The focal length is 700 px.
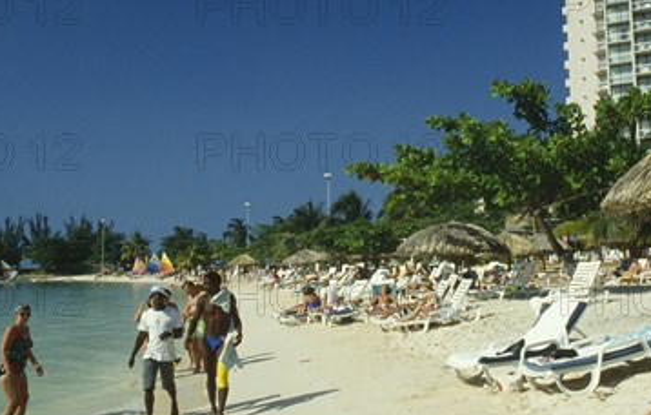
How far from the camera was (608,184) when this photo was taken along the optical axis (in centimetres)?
1461

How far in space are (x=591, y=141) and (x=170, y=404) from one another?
10.1m

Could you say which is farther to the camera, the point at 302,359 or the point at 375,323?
the point at 375,323

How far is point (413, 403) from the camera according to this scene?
23.7 ft

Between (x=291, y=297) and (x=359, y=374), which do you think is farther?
(x=291, y=297)

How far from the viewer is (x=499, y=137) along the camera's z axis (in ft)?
46.0

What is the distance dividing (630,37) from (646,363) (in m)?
71.9

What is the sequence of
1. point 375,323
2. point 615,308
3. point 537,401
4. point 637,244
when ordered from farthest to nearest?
point 637,244 → point 375,323 → point 615,308 → point 537,401

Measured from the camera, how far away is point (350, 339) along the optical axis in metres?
13.5

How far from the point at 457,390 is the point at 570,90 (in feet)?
244

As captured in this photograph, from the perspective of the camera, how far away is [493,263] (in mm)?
32460

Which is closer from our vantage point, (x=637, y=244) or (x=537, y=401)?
(x=537, y=401)

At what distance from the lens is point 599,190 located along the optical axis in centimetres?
1445

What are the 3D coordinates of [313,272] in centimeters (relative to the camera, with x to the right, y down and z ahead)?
(-78, 457, 4985)

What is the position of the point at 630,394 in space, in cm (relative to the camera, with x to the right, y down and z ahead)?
(261, 160, 586)

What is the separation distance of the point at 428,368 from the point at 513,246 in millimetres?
16015

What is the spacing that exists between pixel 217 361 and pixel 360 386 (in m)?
2.22

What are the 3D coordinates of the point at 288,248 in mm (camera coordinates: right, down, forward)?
(-3275, 3662, 63257)

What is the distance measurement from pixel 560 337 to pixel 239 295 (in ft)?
106

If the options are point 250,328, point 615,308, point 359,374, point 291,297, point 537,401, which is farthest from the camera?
point 291,297

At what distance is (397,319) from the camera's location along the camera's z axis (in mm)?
13188

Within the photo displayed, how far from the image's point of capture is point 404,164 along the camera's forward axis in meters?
15.5

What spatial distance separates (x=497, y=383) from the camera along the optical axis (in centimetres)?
714
